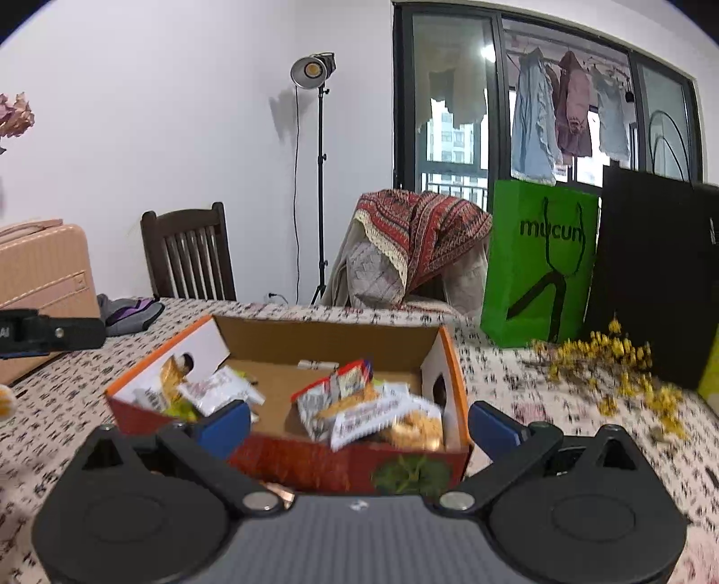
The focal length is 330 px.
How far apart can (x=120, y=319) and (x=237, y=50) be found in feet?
4.170

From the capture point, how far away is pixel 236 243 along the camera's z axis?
1.354 meters

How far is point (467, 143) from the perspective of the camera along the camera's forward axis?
184.4 cm

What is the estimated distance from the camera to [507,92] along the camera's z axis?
1.496 metres

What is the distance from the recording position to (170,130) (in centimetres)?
82.3

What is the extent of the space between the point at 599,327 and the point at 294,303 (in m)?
1.698

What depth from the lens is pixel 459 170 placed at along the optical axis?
6.226 feet

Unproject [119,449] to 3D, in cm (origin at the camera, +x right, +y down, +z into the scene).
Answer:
(-6.0, 3.1, 6.2)

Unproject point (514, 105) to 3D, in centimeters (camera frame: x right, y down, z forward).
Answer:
(121.1, -172.6, 201.1)

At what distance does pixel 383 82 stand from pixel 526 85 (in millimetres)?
1258

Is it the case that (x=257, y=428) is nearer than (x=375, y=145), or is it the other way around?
(x=257, y=428)

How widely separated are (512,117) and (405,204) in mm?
1797

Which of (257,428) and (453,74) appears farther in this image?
(453,74)

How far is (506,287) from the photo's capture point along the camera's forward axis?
48.7 cm

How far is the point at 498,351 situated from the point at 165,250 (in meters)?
0.941

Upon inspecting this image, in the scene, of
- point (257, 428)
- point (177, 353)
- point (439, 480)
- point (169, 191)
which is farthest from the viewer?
point (169, 191)

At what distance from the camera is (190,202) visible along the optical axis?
1.007 meters

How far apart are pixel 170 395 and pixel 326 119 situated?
172.2 cm

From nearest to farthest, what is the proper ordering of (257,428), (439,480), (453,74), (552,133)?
1. (439,480)
2. (257,428)
3. (453,74)
4. (552,133)

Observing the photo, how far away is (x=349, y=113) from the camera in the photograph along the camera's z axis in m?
1.569

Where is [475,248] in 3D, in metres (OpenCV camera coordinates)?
(0.397, -0.265, 1.091)

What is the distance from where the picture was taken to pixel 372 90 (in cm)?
154.8

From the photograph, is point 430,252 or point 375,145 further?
point 375,145
